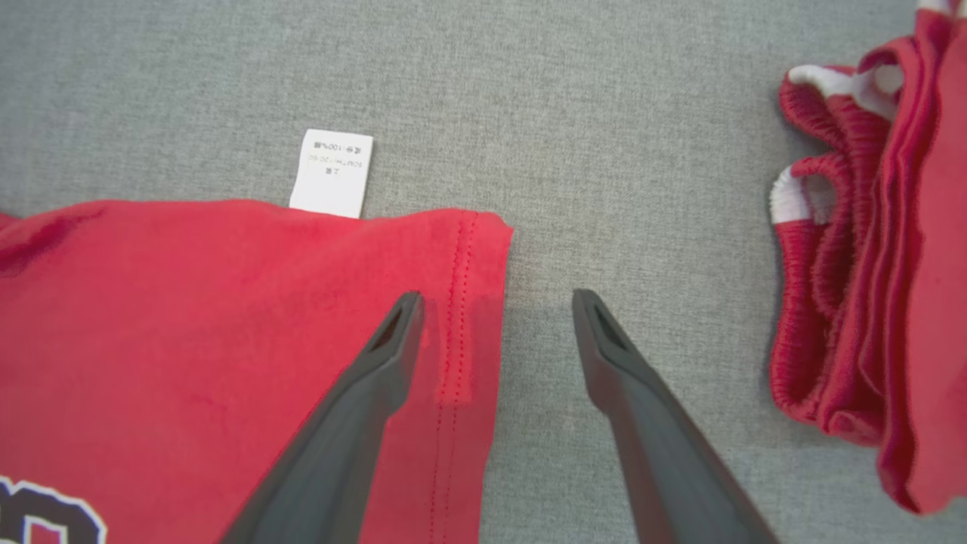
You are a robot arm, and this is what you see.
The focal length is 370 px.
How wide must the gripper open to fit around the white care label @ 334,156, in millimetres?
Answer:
Approximately 26 mm.
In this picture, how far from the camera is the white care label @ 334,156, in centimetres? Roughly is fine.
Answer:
Approximately 14 cm.
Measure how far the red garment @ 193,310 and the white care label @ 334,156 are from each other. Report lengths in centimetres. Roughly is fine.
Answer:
Approximately 7 cm.
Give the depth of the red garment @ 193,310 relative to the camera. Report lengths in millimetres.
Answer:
Approximately 126 mm.
